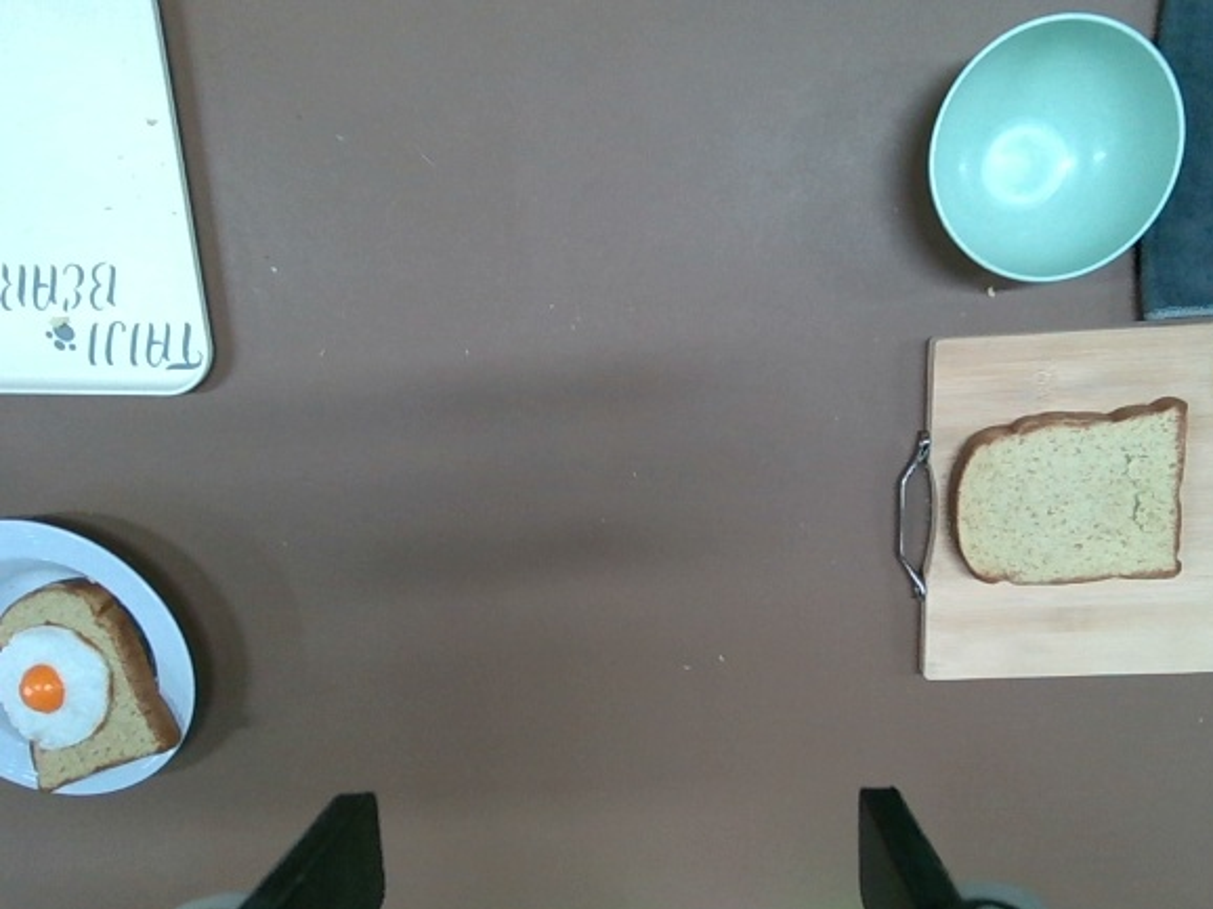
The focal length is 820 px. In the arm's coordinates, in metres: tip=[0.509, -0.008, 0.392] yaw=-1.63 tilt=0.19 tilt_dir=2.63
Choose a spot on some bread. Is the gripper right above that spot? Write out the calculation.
Bread: pixel (1065, 498)
Going straight down, the gripper lands at: (701, 431)
Error right in the image ≈ 0.230 m
Error up in the image ≈ -0.037 m
Image right, in the arm's axes = (cos(yaw), sin(yaw)) = (cos(-1.63), sin(-1.63)) = (-0.059, -0.998)
Image up, in the arm's axes = (-sin(yaw), cos(yaw)) = (0.998, -0.059)
Move = error right × image right + error up × image up = 0.230 × (-0.059, -0.998) + (-0.037) × (0.998, -0.059) = (-0.050, -0.227) m
Target = tip + move = (0.509, -0.008) + (-0.050, -0.227) = (0.459, -0.235) m
Length of the move = √((-0.050)² + (-0.227)²) = 0.232 m
Lined up (within 0.02 m)? 0.232 ≥ 0.02, so no
